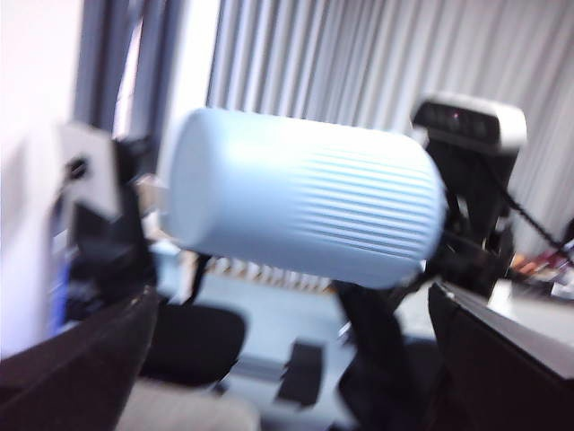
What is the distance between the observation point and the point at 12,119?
109.2 centimetres

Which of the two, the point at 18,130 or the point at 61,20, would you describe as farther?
the point at 61,20

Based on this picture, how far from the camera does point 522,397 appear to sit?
89mm

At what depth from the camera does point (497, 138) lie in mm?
342

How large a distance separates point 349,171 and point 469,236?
8.12 inches

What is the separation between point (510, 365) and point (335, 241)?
0.145 metres

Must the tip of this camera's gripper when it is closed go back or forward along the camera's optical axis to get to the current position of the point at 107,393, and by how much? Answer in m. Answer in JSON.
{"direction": "back", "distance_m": 0.031}

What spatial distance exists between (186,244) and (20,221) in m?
1.180

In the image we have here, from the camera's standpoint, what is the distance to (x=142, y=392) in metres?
0.875

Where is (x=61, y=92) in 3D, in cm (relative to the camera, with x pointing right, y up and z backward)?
(-74.0, 39.5, -130.5)

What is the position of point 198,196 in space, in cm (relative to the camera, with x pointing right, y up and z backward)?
(-5.8, 1.2, -24.7)

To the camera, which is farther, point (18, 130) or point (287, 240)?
point (18, 130)

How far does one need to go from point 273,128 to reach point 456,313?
16.6cm

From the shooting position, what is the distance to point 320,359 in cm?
205.5

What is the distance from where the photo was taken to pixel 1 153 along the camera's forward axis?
3.496 feet

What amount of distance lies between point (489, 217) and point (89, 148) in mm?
1111

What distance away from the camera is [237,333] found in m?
2.139

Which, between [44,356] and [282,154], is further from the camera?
[282,154]

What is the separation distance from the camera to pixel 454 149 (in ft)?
1.227

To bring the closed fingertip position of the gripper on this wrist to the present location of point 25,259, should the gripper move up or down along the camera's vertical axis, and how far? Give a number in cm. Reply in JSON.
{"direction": "down", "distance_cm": 10.7}

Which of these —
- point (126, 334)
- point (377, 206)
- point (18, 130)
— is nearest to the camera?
point (126, 334)

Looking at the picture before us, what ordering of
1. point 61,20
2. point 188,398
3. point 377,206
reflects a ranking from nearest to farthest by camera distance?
point 377,206, point 188,398, point 61,20

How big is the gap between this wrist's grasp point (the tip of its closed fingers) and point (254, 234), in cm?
10.7

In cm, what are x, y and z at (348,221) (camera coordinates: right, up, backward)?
(3.1, -0.3, -23.4)

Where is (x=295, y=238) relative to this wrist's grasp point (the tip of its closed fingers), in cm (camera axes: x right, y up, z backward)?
(0.1, 1.4, -10.2)

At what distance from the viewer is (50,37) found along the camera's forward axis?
3.968 feet

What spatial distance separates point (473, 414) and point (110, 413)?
0.096 metres
